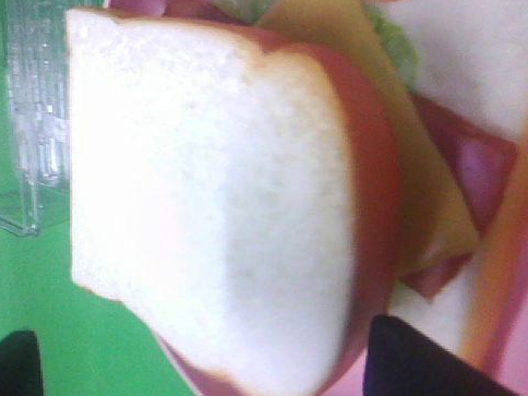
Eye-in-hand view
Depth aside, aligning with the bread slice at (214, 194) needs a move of 0.006 meters right and 0.027 meters up.
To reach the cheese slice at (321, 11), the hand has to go right.
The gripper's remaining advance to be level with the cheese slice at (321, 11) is 0.050 meters.
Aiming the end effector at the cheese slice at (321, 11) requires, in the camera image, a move up.
